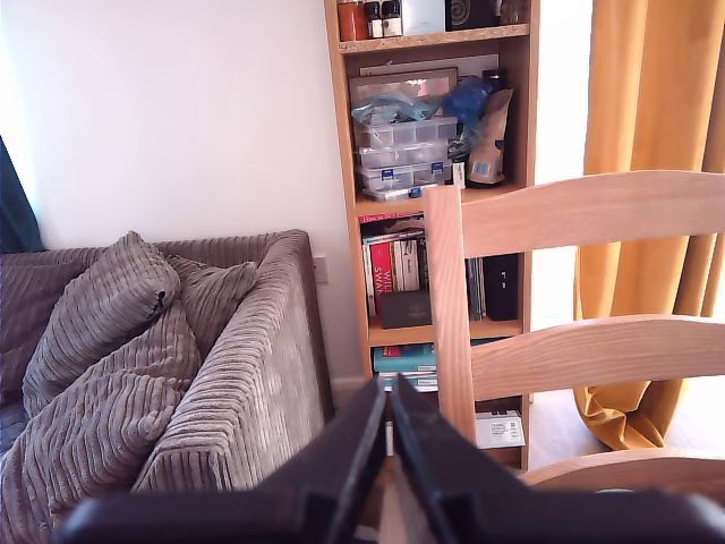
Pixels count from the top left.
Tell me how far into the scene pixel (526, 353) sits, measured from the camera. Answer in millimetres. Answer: 458
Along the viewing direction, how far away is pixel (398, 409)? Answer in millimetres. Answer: 110
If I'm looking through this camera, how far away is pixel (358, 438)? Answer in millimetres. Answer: 96
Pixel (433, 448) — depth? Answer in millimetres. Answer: 91
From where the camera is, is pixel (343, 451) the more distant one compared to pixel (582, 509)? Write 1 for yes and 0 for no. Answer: 1
